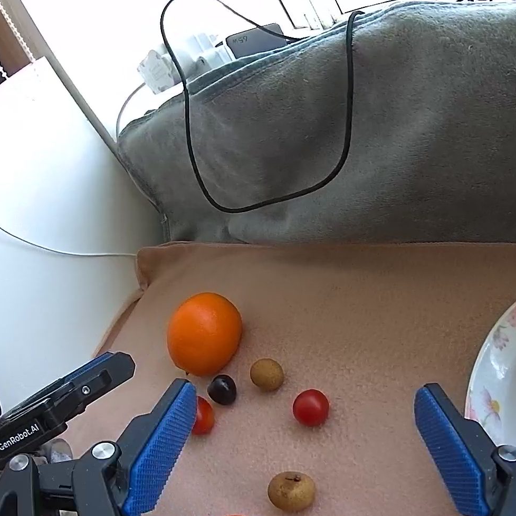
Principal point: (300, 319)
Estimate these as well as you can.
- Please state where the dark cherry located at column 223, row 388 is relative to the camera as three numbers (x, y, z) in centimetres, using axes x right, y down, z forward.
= (-6.5, 7.3, 25.4)
